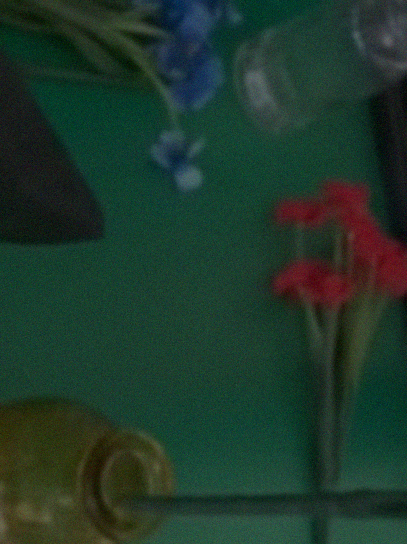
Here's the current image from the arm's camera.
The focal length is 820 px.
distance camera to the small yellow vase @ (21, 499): 24.7 centimetres.
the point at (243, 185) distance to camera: 51.7 centimetres.
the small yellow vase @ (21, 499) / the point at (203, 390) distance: 21.3 centimetres.
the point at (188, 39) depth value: 44.8 centimetres.
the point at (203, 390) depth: 45.2 centimetres.
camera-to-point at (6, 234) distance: 9.9 centimetres.
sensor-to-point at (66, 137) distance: 42.4 centimetres.
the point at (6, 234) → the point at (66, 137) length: 33.3 centimetres.
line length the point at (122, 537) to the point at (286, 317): 29.0 centimetres.
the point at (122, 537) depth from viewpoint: 24.6 centimetres.
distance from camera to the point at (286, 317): 52.0 centimetres.
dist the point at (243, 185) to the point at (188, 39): 10.4 centimetres.
